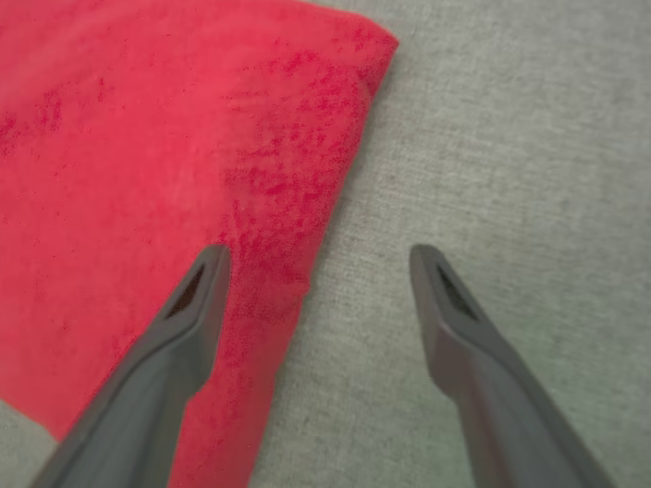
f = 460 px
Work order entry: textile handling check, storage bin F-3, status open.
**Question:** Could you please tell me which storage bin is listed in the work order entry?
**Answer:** The storage bin listed is F-3.

**Question:** Which lies at the greater depth: the red cloth at (75, 153) or the point at (438, 307)?
**Answer:** The red cloth at (75, 153)

**Question:** Give the depth of the point at (136, 105) relative to the camera.
**Answer:** 14.0 centimeters

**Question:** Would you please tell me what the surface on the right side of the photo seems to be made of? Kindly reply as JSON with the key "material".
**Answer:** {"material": "woven fabric"}

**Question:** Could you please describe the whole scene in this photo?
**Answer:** The camera looks past two grey gripper fingers, one on each side of the lower part of the view. A bright red, soft-looking item fills much of the left side, and the rest of the view is a plain, greyish woven-looking surface.

**Question:** From the camera, how far is the point at (228, 456)?
**Answer:** 14.0 centimeters

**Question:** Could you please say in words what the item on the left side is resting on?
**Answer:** The red, soft-looking item is resting on a greyish, fabric-like surface.

**Question:** Compute the norm of the vector from the red cloth at (75, 153) to the point at (109, 283).
**Answer:** 4.4 centimeters

